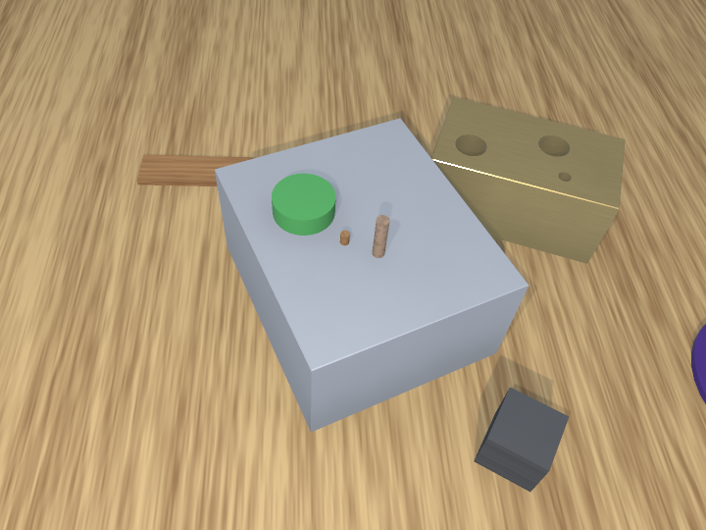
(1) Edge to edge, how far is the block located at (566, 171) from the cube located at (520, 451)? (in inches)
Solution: Approx. 4.6 inches
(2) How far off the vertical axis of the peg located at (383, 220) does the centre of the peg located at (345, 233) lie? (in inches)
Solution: Approx. 0.7 inches
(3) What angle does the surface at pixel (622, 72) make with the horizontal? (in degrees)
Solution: Approx. 0°
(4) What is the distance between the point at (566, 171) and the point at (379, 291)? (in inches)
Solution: Approx. 5.9 inches
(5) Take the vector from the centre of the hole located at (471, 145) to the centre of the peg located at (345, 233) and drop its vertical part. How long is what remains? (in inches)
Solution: Approx. 4.6 inches
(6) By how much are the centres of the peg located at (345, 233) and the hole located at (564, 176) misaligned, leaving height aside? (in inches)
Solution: Approx. 5.6 inches
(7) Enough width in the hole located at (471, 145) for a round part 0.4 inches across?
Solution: Yes
